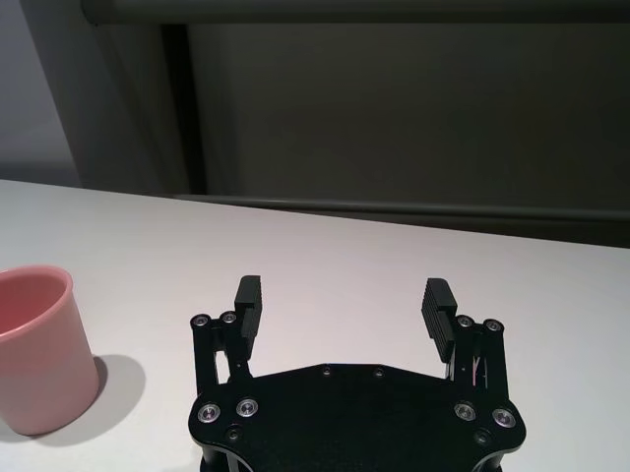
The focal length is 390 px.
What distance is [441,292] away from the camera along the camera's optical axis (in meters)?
0.163

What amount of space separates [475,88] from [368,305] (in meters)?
0.684

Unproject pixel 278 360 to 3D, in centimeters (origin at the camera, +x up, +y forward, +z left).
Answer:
(-8.8, 28.5, 2.9)

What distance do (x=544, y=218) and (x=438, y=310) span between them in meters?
0.719

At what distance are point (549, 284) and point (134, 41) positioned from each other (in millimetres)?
822

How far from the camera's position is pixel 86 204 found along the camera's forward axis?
1.695ft

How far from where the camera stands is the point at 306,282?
1.201 ft

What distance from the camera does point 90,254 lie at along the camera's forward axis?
40.9 cm

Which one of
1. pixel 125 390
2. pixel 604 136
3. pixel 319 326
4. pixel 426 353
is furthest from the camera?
pixel 604 136

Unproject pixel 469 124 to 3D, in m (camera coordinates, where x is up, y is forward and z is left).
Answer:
(0.260, 0.863, -0.340)

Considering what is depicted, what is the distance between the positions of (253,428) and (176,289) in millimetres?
280

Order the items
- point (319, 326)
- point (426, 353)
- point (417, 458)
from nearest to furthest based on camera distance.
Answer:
1. point (417, 458)
2. point (426, 353)
3. point (319, 326)

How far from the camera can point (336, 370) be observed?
0.117 m

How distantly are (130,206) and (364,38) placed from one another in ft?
1.906

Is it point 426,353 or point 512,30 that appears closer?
point 426,353

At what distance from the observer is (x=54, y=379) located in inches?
8.78

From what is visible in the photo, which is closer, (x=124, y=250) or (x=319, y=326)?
(x=319, y=326)

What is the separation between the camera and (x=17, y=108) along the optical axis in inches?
22.67

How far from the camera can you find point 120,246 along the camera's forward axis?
42.2 cm

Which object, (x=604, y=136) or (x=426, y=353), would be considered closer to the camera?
(x=426, y=353)

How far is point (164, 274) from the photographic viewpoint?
0.377 meters

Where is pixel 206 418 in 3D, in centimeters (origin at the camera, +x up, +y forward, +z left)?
(-4.8, 10.5, 3.0)

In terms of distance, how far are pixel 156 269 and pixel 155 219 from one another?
0.373 ft
